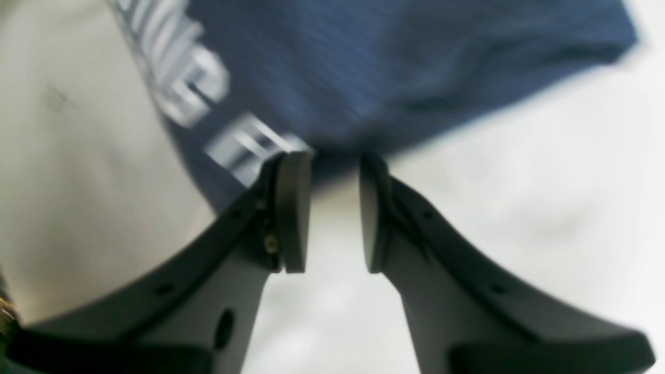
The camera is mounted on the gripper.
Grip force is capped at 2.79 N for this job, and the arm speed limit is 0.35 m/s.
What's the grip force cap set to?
2.79 N
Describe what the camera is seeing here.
A black two-fingered gripper is over a pale surface, with a dark blue piece of fabric with white markings along one edge just beyond its fingertips.
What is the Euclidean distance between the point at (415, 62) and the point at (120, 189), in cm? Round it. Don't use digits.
Twenty centimetres
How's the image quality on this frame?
It's quite blurry, with little fine detail visible.
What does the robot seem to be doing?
Handling a piece of cloth, possibly folding it
